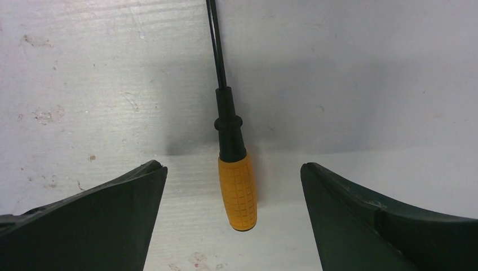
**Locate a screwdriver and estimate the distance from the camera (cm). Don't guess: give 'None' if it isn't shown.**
(237, 195), 15.2 cm

